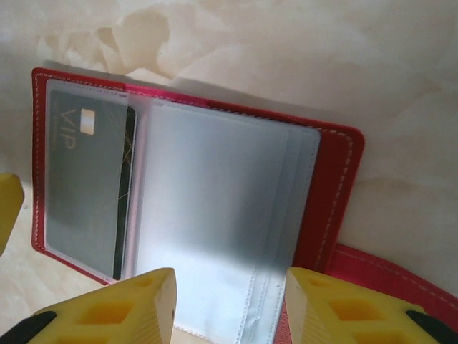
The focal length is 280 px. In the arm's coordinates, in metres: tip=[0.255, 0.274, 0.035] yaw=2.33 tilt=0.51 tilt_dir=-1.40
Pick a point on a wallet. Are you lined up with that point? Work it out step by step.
Wallet: at (154, 177)
Where the gripper would land: (254, 253)
Gap right in the picture: about -0.047 m
Gap up in the picture: about 0.028 m
Picture right, in the arm's axes = (cos(yaw), sin(yaw)) = (cos(2.33), sin(2.33)) = (-0.688, 0.725)
Picture up, in the arm's axes = (-sin(yaw), cos(yaw)) = (-0.725, -0.688)
Move = gap right * picture right + gap up * picture up = -0.047 * (-0.688, 0.725) + 0.028 * (-0.725, -0.688) = (0.012, -0.053) m
Goal = tip + move = (0.255, 0.274) + (0.012, -0.053) = (0.267, 0.221) m
Length of the move = sqrt(0.012^2 + (-0.053)^2) = 0.054 m
Lined up (within 0.02 m)? 0.054 >= 0.02, so no
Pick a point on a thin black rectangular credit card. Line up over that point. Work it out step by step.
Thin black rectangular credit card: at (91, 130)
Where the gripper would land: (254, 253)
Gap right in the picture: about -0.078 m
Gap up in the picture: about 0.048 m
Picture right, in the arm's axes = (cos(yaw), sin(yaw)) = (cos(2.33), sin(2.33)) = (-0.688, 0.725)
Picture up, in the arm's axes = (-sin(yaw), cos(yaw)) = (-0.725, -0.688)
Move = gap right * picture right + gap up * picture up = -0.078 * (-0.688, 0.725) + 0.048 * (-0.725, -0.688) = (0.019, -0.090) m
Goal = tip + move = (0.255, 0.274) + (0.019, -0.090) = (0.274, 0.184) m
Length of the move = sqrt(0.019^2 + (-0.090)^2) = 0.092 m
Lined up to begin with (within 0.02 m)? 0.092 >= 0.02, so no
